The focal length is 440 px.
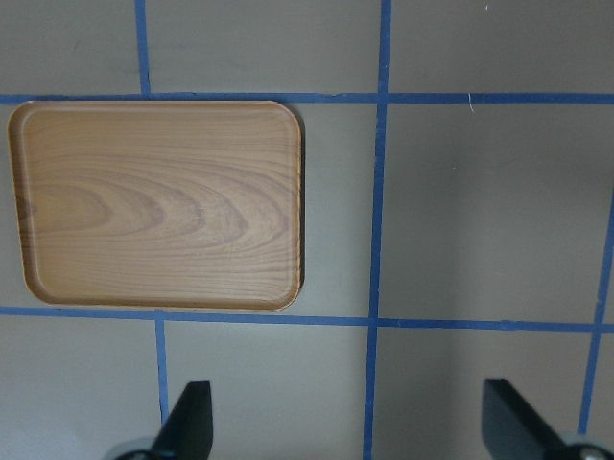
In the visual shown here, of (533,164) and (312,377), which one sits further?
(312,377)

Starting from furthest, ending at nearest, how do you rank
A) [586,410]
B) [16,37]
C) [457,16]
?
[586,410]
[16,37]
[457,16]

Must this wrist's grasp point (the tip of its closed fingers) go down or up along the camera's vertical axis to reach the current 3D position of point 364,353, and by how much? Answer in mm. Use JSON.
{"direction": "down", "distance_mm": 82}

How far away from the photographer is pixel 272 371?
1.677ft

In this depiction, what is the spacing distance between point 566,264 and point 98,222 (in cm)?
50.5

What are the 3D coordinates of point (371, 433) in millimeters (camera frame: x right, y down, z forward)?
(71, 240, 520)

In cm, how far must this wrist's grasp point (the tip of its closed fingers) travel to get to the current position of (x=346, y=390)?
37.4

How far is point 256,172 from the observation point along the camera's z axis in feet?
1.527

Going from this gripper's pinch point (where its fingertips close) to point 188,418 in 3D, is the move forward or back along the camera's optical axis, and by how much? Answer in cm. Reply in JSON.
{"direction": "back", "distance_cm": 3.8}

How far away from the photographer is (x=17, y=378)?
53.2cm

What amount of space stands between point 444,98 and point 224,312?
327 millimetres

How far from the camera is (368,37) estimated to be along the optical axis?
435 mm

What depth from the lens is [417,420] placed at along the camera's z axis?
1.684 ft

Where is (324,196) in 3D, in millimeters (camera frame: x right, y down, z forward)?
(14, -34, 468)

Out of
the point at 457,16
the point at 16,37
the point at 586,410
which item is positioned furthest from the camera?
the point at 586,410

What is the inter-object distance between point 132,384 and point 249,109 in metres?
0.348

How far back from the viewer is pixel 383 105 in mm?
447

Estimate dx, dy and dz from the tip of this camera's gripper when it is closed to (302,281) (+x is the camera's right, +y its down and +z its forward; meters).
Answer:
(-0.021, -0.001, 0.326)

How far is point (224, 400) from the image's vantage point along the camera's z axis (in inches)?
20.56

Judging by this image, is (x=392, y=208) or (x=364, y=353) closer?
(x=392, y=208)

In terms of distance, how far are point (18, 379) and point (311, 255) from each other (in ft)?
1.276

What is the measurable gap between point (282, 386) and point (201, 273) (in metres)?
0.161

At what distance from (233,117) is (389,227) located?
0.199 meters

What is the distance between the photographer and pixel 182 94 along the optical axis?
456mm

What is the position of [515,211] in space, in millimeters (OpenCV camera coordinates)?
(212, -19, 459)

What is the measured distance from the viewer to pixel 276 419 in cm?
52.3

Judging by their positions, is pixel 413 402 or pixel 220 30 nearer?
pixel 220 30
